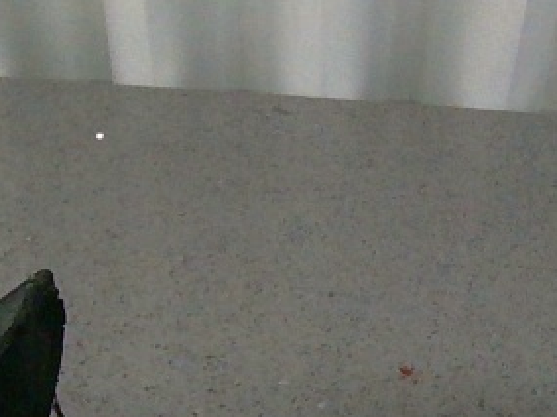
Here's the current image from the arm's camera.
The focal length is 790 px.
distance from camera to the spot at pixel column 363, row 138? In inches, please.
Along the camera's viewing axis, the spot at pixel column 363, row 138 is 23.7 inches out.
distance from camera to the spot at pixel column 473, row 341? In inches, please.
Along the camera's viewing axis, the spot at pixel column 473, row 341 is 17.0 inches out.
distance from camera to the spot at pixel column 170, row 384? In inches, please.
Along the camera's viewing axis, the spot at pixel column 170, row 384 is 16.0 inches out.
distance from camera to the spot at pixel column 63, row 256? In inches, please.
Along the camera's viewing axis, the spot at pixel column 63, row 256 is 19.0 inches out.
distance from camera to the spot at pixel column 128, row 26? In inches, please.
Along the camera's viewing axis, the spot at pixel column 128, row 26 is 24.5 inches out.
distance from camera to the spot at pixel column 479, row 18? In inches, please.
Along the camera's viewing axis, the spot at pixel column 479, row 18 is 23.5 inches out.
